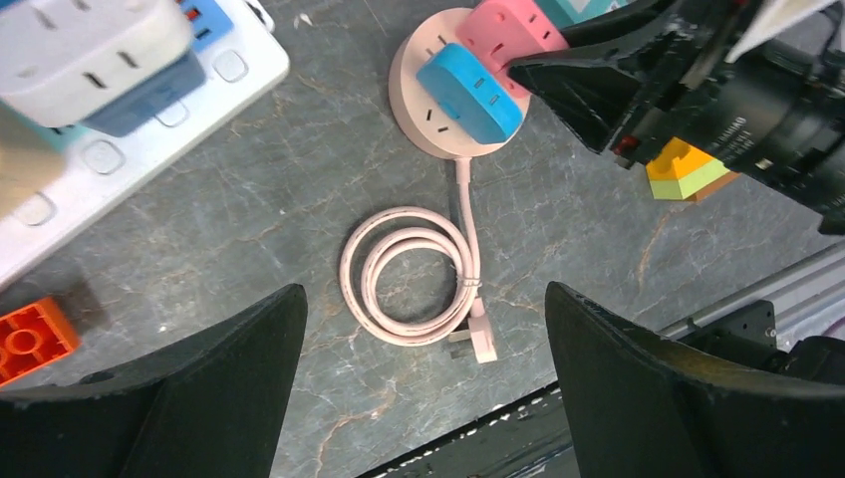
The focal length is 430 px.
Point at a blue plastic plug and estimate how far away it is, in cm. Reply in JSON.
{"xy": [452, 77], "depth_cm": 23.7}
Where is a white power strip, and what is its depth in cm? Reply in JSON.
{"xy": [113, 164], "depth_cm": 22.9}
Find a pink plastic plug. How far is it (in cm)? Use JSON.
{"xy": [505, 32], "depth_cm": 25.8}
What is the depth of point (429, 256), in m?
0.334
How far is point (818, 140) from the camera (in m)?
0.186
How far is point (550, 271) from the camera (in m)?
0.376
